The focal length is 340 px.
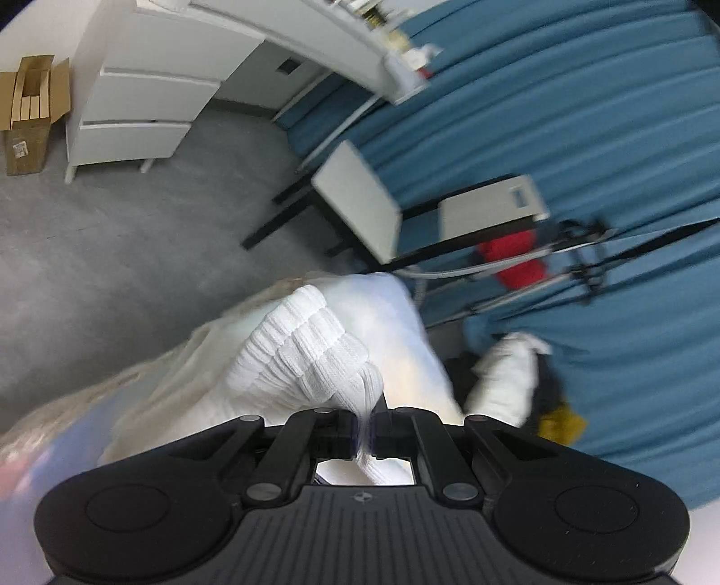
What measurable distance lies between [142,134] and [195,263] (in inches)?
19.30

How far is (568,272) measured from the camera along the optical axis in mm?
1062

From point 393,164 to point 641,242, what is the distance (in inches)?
49.17

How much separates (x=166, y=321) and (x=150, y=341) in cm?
8.6

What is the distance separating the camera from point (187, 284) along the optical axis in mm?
1019

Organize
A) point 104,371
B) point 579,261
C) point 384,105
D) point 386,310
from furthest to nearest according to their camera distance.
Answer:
1. point 384,105
2. point 579,261
3. point 104,371
4. point 386,310

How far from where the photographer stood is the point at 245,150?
140.8cm

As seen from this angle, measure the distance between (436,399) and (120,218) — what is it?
42.15 inches

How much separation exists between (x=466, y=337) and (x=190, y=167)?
138.3 centimetres

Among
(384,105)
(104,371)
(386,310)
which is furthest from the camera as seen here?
(384,105)

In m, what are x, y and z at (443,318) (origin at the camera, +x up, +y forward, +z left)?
(-0.025, 1.511, -0.370)

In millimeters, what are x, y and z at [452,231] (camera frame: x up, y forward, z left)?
(274, 1090, -306)

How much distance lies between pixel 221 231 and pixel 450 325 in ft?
3.469

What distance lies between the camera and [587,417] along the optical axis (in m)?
1.404

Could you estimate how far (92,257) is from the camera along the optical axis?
30.07 inches

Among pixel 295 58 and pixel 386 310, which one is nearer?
pixel 386 310

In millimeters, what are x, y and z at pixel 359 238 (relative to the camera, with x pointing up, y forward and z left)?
(247, 1107, 7)

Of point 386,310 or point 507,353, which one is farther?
point 507,353

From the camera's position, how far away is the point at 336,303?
0.482 meters

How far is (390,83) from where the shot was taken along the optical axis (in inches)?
43.81

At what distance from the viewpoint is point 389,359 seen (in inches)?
19.99

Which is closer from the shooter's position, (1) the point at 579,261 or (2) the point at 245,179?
(1) the point at 579,261

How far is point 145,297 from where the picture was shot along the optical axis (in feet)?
2.897
